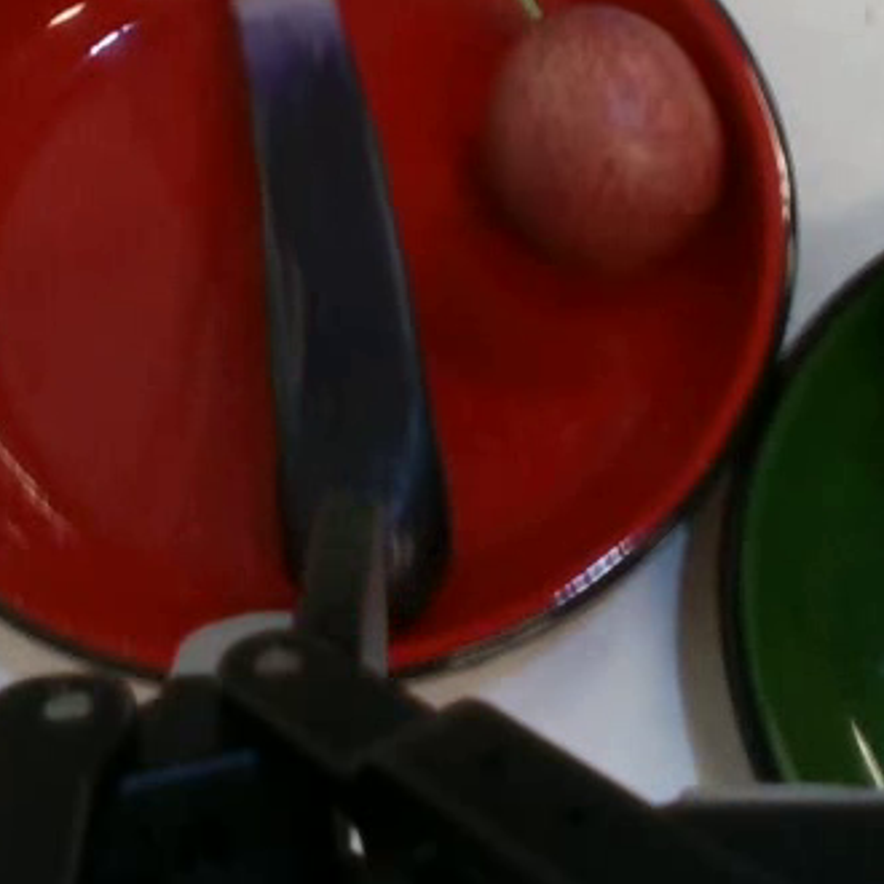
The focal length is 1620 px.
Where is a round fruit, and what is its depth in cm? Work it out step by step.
Location: (604, 137)
Edges: (517, 41), (689, 243)
Span in pixels = sqrt((689 - 517)**2 + (243 - 41)**2) = 265 px
Actual span ~ 6.5 cm
Depth = focal length * actual span / span in pixels = 1620 * 6.5 / 265 = 39.7 cm
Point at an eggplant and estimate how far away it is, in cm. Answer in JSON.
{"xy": [330, 304], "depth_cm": 38.3}
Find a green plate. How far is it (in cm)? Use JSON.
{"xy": [863, 625], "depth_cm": 37.6}
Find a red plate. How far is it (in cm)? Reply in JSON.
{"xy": [38, 277], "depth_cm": 43.1}
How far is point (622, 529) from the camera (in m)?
0.363
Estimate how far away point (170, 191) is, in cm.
44.2
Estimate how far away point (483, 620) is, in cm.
35.2
